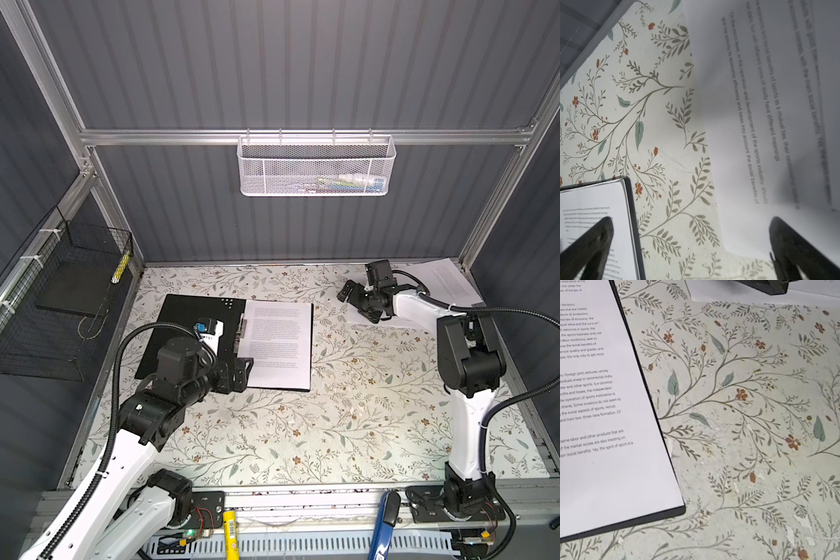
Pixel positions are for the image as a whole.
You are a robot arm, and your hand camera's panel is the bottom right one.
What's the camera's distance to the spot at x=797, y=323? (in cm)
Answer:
58.1 cm.
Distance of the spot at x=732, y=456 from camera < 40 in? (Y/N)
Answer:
Y.
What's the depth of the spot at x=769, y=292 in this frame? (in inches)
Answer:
18.8 in.
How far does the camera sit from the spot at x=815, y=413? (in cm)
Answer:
51.8 cm.
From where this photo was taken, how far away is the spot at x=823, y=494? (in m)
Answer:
0.469 m.
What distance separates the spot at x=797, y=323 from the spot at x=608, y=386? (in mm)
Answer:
331 mm.
